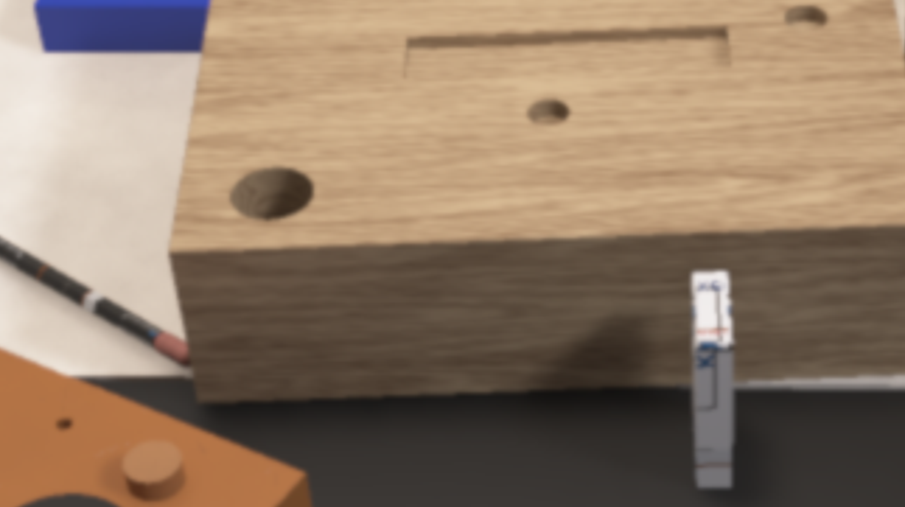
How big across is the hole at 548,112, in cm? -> 1.3 centimeters
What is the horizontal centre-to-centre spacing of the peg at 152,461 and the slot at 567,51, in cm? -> 19.3 centimeters
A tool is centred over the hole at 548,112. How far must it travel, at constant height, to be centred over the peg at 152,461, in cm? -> 16.5 centimeters
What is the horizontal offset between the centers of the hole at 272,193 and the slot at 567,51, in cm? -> 10.7 centimeters
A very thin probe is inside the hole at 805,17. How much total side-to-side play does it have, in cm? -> 1.4 centimeters
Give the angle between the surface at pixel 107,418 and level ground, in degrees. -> 0°
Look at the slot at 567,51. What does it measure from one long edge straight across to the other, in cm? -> 2.1 centimeters
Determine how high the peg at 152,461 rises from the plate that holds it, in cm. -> 0.7 centimeters
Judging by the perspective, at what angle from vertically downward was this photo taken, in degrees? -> 49°
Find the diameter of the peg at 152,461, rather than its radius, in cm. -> 1.5 centimeters
